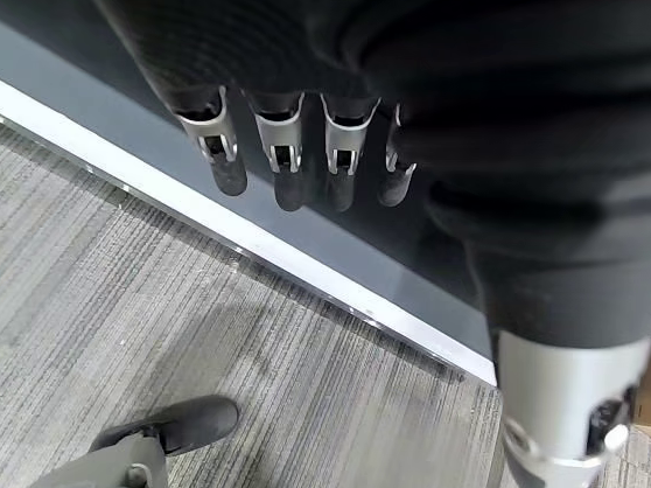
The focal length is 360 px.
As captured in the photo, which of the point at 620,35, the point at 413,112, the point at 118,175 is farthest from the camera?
the point at 118,175

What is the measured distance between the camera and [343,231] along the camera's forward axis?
0.453 meters

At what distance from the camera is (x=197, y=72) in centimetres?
8.0

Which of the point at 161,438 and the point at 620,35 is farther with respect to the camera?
the point at 161,438

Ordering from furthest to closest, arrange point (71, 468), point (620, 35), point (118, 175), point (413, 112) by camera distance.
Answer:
point (118, 175), point (71, 468), point (413, 112), point (620, 35)

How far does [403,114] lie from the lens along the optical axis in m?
0.064

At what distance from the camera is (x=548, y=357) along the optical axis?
65 mm

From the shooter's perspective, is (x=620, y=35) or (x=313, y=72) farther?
(x=313, y=72)

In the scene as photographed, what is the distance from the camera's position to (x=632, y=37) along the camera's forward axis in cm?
4.1

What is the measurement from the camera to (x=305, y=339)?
559mm

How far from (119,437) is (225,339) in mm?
169

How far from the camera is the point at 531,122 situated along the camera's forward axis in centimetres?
4.9

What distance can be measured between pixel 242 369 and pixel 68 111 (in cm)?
37.0

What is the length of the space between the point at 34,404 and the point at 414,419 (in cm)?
52.4

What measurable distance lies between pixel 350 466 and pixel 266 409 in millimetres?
158

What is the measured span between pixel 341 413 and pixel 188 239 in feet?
1.140

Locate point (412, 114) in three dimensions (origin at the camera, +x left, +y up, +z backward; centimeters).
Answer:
(-1.5, 2.2, -6.2)

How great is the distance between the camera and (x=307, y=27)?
0.062m

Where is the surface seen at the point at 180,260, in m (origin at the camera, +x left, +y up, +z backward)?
(0.206, -0.025, -0.527)

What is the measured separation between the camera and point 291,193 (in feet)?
0.610

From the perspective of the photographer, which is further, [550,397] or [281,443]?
[281,443]

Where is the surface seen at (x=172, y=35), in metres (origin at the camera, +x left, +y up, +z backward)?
(0.029, 0.039, -0.071)

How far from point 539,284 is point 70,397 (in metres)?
0.557
